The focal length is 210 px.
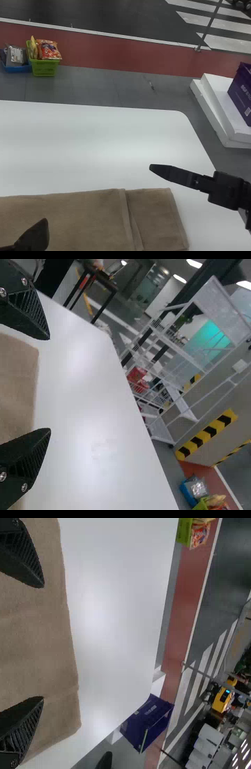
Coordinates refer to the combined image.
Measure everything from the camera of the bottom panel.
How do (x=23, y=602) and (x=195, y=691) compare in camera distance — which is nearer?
(x=23, y=602)

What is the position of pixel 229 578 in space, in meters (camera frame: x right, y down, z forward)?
(1.973, -1.234, 3.833)

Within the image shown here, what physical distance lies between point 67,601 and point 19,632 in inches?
3.93

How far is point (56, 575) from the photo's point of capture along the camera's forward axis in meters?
0.325

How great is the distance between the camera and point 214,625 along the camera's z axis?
170.93 inches

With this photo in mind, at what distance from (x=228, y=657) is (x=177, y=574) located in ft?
19.186

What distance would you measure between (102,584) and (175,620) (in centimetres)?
245.2

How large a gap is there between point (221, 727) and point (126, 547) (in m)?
10.607

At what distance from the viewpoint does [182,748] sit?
7.830m

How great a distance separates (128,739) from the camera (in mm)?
2180

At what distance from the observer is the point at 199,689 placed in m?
5.834

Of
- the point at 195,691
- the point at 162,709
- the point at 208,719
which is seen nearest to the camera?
the point at 162,709

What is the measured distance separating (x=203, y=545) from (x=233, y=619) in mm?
3682

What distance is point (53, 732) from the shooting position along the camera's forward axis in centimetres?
46.0

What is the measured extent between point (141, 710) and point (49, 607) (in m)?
2.077

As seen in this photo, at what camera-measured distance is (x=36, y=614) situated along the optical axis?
1.065ft

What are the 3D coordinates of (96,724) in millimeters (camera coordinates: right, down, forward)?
(-88, 248, 626)

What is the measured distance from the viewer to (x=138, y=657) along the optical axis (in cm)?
65.3

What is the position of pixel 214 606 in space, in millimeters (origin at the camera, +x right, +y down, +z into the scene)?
(1655, -700, 3806)

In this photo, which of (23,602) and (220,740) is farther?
(220,740)

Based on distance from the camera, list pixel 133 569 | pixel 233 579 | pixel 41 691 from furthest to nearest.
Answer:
1. pixel 233 579
2. pixel 133 569
3. pixel 41 691

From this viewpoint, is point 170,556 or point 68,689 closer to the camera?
point 68,689

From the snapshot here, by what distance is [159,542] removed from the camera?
499mm
